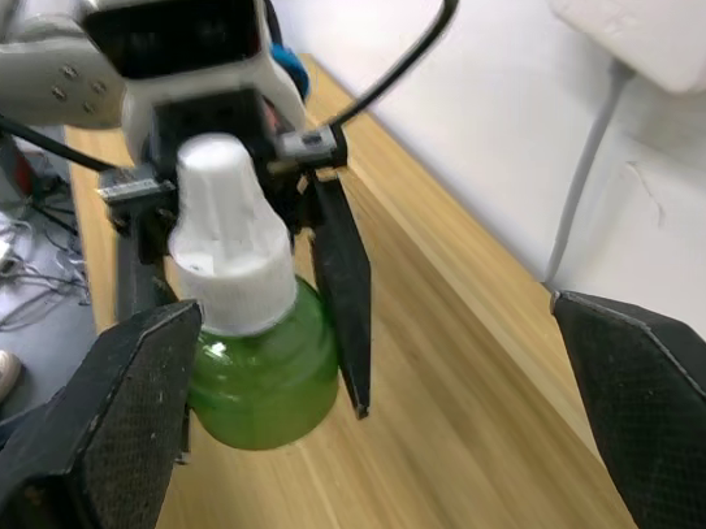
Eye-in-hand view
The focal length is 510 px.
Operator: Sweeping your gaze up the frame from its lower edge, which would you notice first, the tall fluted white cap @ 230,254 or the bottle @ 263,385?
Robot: the bottle
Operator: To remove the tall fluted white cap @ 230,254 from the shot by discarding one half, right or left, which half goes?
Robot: left
